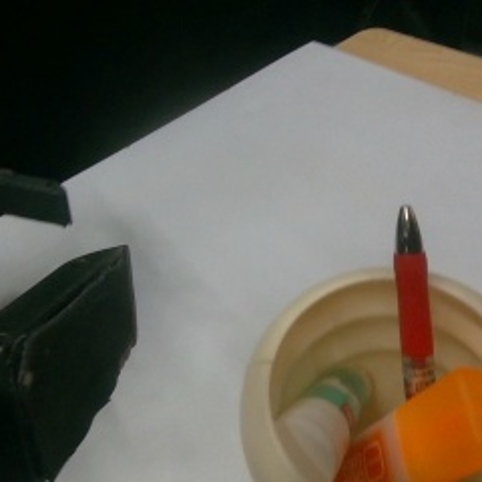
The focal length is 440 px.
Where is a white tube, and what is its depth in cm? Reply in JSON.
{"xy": [316, 426], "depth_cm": 14.1}
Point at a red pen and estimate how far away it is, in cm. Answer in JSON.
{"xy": [410, 302], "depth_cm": 15.0}
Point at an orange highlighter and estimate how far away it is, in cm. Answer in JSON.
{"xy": [438, 426], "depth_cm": 13.0}
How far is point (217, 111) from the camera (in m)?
0.449
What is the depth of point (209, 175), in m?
0.382
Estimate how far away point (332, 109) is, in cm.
41.5
